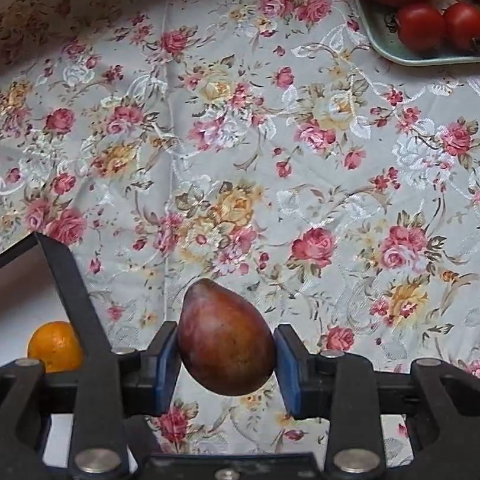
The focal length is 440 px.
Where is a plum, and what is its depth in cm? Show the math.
Pixel: (225, 345)
Endpoints: (202, 385), (246, 300)
Apparent size = √((246 − 202)² + (385 − 300)²) = 96 px
Actual size ≈ 2.8 cm
Distance from the camera = focal length × actual size ÷ apparent size = 440 × 2.8 ÷ 96 = 12.8 cm
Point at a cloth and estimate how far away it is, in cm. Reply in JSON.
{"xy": [277, 168], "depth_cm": 26.0}
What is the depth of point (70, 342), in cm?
22.4
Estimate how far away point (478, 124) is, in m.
0.241
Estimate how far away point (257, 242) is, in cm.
25.1
